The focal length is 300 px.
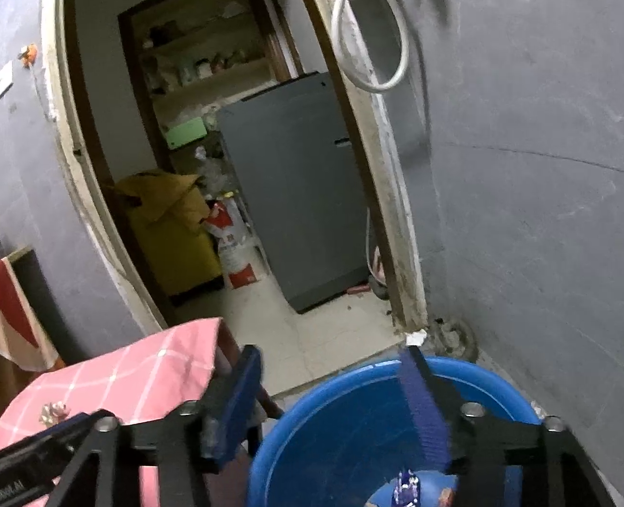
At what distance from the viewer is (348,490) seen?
1.035 feet

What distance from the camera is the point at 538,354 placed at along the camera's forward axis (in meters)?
0.476

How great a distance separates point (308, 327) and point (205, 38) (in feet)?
6.155

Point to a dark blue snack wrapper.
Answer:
(406,489)

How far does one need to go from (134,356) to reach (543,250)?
676 millimetres

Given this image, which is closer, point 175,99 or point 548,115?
point 548,115

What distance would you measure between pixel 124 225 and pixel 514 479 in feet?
2.997

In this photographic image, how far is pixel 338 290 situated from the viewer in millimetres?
1197

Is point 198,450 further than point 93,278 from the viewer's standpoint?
No

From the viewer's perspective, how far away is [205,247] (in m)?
1.568

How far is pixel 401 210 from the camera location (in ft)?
2.385

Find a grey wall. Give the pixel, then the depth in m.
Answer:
(570, 193), 0.313 m

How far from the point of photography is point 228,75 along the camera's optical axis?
159.6 centimetres

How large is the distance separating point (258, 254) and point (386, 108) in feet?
3.822

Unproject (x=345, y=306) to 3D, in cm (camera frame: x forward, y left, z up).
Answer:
(115.5, -13.4, -21.1)

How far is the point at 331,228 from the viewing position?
109.8 cm

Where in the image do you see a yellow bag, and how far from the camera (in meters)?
[166,222], 1.468 meters

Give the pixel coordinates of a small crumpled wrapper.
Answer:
(54,410)

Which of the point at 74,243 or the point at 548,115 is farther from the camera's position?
the point at 74,243

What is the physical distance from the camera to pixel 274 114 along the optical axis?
922mm

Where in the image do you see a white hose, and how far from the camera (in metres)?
[368, 34], 0.550 metres

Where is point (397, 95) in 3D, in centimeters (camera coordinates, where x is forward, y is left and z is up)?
(61.6, -19.8, 38.3)

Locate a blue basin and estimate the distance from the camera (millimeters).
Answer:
[344,443], 312 millimeters
